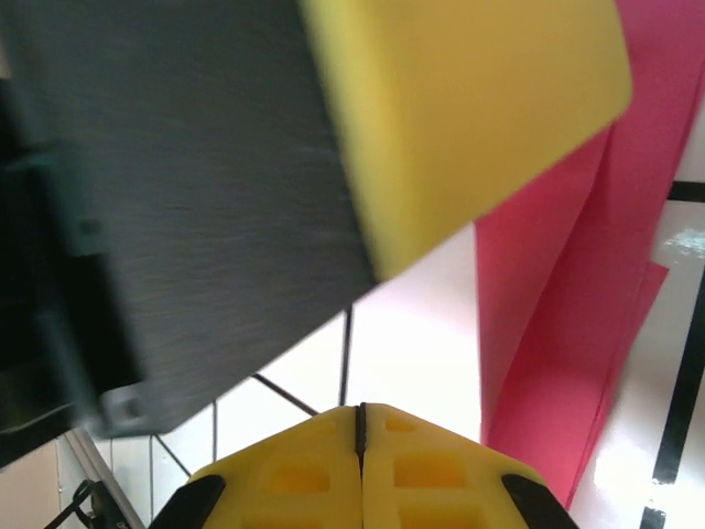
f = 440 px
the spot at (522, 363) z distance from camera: 5 inches
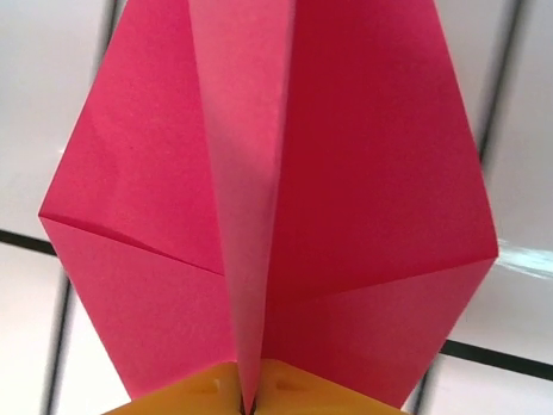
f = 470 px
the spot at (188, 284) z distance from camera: 4 inches
